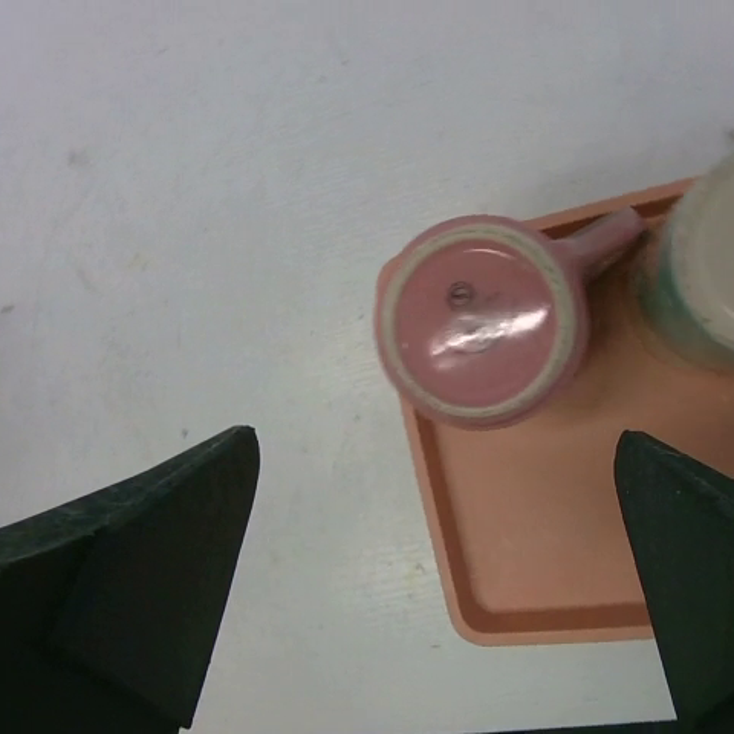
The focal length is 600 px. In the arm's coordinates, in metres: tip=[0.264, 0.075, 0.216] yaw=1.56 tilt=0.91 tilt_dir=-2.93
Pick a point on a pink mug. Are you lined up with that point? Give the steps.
Pink mug: pixel (483, 324)
Going straight down, the gripper lands at: (499, 416)
Offset right in the picture ≈ -0.007 m
Offset up in the picture ≈ 0.035 m
Picture right, in the arm's axes = (cos(yaw), sin(yaw)) = (cos(1.56), sin(1.56)) = (0.011, 1.000)
Picture up, in the arm's axes = (-sin(yaw), cos(yaw)) = (-1.000, 0.011)
Move = offset right × picture right + offset up × picture up = -0.007 × (0.011, 1.000) + 0.035 × (-1.000, 0.011) = (-0.035, -0.007) m
Target = tip + move = (0.264, 0.075) + (-0.035, -0.007) = (0.229, 0.068) m
Length of the move = √((-0.035)² + (-0.007)²) = 0.036 m
Lined up (within 0.02 m)? 0.036 ≥ 0.02, so no
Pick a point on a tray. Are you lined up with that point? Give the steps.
Tray: pixel (520, 500)
Going straight down, the gripper lands at: (499, 416)
Offset right in the picture ≈ -0.009 m, after correcting for the viewing angle (in raw pixels, the point is right of the landing spot)
Offset up in the picture ≈ -0.058 m
Picture right, in the arm's axes = (cos(yaw), sin(yaw)) = (cos(1.56), sin(1.56)) = (0.011, 1.000)
Picture up, in the arm's axes = (-sin(yaw), cos(yaw)) = (-1.000, 0.011)
Move = offset right × picture right + offset up × picture up = -0.009 × (0.011, 1.000) + (-0.058) × (-1.000, 0.011) = (0.058, -0.010) m
Target = tip + move = (0.264, 0.075) + (0.058, -0.010) = (0.322, 0.065) m
Length of the move = √(0.058² + (-0.010)²) = 0.059 m
Lined up (within 0.02 m)? 0.059 ≥ 0.02, so no
